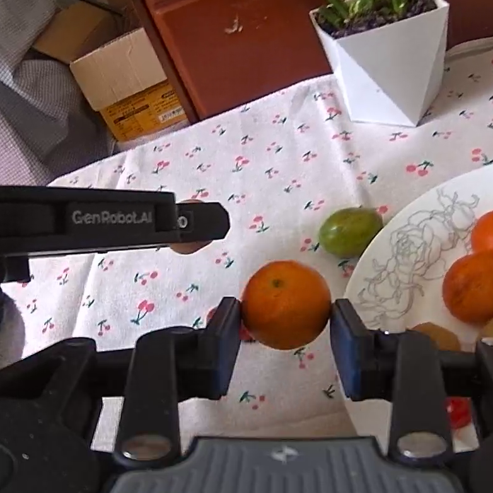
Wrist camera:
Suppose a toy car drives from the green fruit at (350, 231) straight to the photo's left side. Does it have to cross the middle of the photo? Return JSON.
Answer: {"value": "yes"}
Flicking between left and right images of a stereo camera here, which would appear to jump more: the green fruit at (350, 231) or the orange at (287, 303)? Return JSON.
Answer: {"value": "the orange"}
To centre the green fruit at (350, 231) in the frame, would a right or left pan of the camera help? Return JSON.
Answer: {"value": "right"}
